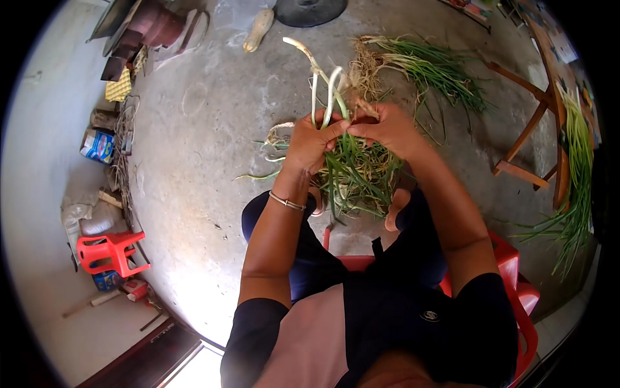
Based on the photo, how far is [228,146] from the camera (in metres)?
0.92

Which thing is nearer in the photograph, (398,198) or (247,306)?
(247,306)

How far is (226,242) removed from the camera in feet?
3.29

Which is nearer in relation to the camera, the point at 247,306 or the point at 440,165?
the point at 440,165

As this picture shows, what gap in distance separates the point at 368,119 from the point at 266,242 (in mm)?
266

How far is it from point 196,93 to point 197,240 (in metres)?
0.89

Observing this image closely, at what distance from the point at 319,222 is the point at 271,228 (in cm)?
55.4

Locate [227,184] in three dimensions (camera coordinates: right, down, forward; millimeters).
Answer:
(-390, -41, 953)

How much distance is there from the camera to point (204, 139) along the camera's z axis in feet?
3.16

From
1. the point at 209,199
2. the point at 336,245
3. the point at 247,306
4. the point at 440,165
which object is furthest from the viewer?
the point at 209,199

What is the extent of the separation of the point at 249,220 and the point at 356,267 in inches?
14.06

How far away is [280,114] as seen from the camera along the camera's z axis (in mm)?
823

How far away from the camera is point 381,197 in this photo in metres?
0.78

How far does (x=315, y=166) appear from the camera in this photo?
0.32m

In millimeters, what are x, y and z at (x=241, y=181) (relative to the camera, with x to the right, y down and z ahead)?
(-301, -54, 921)

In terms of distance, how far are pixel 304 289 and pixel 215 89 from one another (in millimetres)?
1059

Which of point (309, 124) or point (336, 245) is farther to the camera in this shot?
point (336, 245)

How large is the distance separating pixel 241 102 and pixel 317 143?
0.77m

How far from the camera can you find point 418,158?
0.25 m

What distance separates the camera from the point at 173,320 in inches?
53.77

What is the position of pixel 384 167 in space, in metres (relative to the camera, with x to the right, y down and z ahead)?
(0.314, -0.101, 0.732)

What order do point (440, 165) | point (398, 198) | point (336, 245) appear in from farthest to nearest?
point (336, 245) → point (398, 198) → point (440, 165)

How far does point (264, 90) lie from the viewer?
33.10 inches
